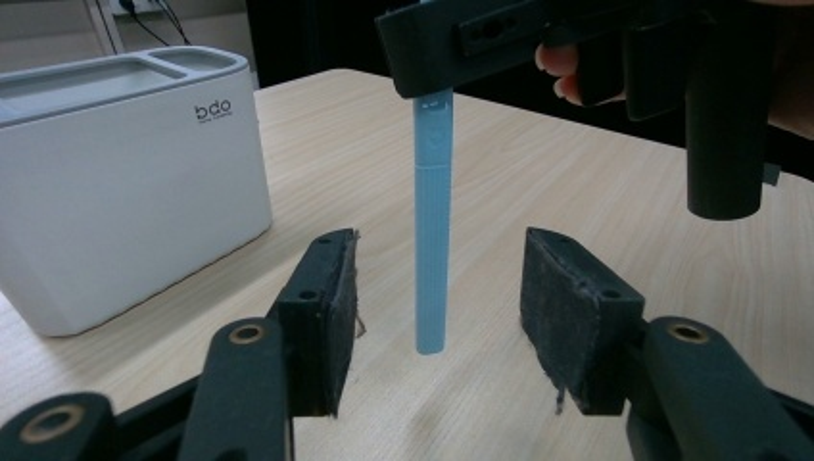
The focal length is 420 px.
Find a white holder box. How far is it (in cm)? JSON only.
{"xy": [133, 187], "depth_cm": 20.1}
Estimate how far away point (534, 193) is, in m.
0.345
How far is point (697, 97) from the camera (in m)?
0.149
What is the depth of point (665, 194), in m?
0.349
